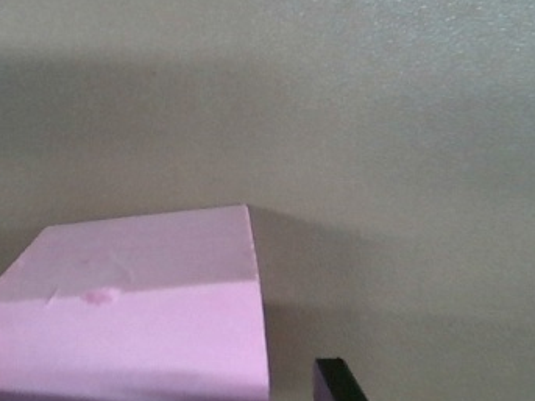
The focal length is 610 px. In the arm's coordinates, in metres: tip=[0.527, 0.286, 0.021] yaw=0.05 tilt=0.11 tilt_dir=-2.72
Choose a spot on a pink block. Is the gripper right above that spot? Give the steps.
Pink block: pixel (130, 397)
Going straight down, the gripper lands at: (138, 368)
Gap right in the picture ≈ 0.005 m
Gap up in the picture ≈ 0.016 m (measured parallel to the ground, though from here the point appears below the landing spot)
Picture right, in the arm's axes = (cos(yaw), sin(yaw)) = (cos(0.05), sin(0.05)) = (0.999, 0.050)
Picture up, in the arm's axes = (-sin(yaw), cos(yaw)) = (-0.050, 0.999)
Move = gap right × picture right + gap up × picture up = 0.005 × (0.999, 0.050) + 0.016 × (-0.050, 0.999) = (0.004, 0.016) m
New position = tip + move = (0.527, 0.286) + (0.004, 0.016) = (0.531, 0.302) m
Distance to move = √(0.004² + 0.016²) = 0.016 m
Lined up (within 0.02 m)? 0.016 < 0.02, so yes
